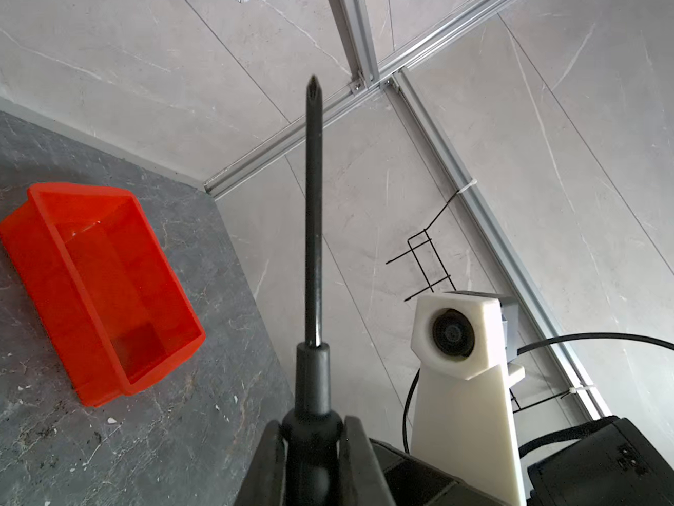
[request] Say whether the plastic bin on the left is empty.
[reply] Yes, the plastic bin is empty.
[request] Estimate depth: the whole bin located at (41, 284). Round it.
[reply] 30 cm
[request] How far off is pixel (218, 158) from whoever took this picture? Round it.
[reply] 74 cm
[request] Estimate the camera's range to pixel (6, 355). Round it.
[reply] 27 cm
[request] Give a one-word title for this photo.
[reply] Screwdriver
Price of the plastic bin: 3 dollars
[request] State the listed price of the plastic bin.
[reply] 3 dollars
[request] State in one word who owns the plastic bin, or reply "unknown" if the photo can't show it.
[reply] Unknown
